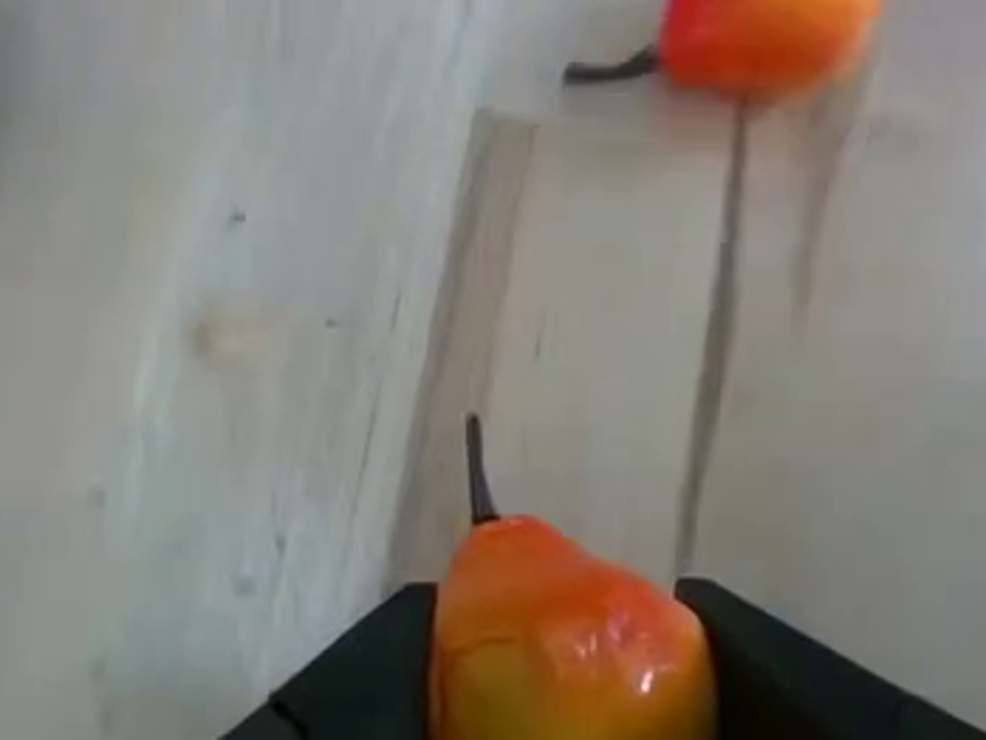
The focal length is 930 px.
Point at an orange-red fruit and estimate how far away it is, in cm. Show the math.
Location: (767, 29)
Opposite edges: (662, 33), (868, 33)
Apparent size = 868 - 662 = 206 px
Physical size ~ 3.1 cm
Distance = focal length * physical size / apparent size = 930 * 3.1 / 206 = 14.0 cm
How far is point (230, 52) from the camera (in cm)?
15.1
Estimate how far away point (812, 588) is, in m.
0.14
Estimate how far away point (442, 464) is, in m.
0.14
